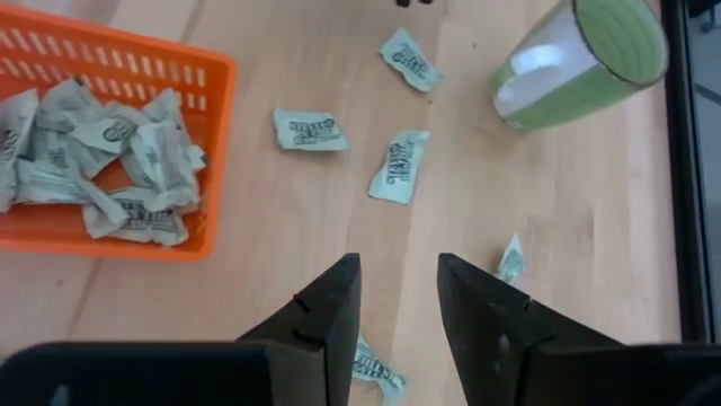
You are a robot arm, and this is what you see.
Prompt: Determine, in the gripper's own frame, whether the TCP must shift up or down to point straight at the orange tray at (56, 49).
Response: In the gripper's frame, pointing straight at the orange tray at (56, 49) requires the gripper to move up.

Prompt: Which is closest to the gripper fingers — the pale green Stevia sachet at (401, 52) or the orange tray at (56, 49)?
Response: closer: the orange tray

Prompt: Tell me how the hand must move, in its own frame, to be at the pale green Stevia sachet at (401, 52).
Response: Measured from the fingertips in the end effector's frame, the pale green Stevia sachet at (401, 52) lies 2.2 cm to the right, 7.0 cm up and 23.6 cm forward.

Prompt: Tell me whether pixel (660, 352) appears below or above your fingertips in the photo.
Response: Pixel (660, 352) appears below the fingertips in the photo.

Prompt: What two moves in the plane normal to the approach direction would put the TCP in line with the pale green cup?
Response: The move is 13.7 cm to the right and 6.5 cm up.

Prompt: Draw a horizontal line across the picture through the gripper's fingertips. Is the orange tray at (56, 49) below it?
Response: No.

